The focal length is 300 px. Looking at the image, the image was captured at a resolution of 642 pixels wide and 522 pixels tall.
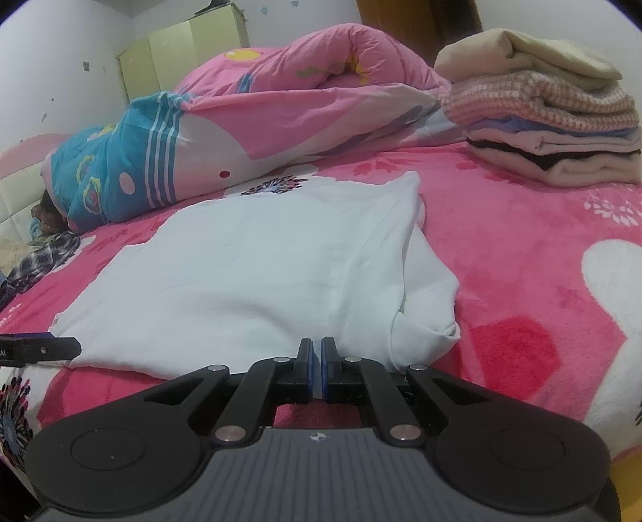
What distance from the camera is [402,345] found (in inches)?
4.29

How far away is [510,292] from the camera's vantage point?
0.149m

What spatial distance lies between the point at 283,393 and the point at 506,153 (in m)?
0.433

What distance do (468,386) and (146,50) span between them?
261.4cm

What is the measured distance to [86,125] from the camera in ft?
4.329

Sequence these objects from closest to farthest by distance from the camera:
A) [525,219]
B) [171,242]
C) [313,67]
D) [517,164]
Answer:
1. [525,219]
2. [171,242]
3. [517,164]
4. [313,67]

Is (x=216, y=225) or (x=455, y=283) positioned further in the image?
(x=216, y=225)

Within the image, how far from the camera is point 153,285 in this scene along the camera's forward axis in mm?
217

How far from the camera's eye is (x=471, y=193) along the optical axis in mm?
295

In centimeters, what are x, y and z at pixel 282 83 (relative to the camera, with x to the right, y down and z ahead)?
(-7.9, -42.9, 56.4)

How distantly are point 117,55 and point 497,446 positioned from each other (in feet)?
9.298

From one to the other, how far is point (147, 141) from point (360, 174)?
1.434ft

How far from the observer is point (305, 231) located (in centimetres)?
22.0

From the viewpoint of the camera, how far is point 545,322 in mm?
123

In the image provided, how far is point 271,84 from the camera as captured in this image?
22.13 inches

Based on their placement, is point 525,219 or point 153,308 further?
point 525,219

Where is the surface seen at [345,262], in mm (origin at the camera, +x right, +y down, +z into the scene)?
(16, -9, 181)

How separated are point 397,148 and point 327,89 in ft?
0.600

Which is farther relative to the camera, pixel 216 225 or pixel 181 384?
pixel 216 225

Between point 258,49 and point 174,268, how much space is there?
0.853m

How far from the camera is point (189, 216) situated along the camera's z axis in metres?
0.328

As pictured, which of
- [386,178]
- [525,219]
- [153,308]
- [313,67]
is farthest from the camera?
[313,67]

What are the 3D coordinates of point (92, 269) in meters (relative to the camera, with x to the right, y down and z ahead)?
(-0.377, -0.013, 0.401)
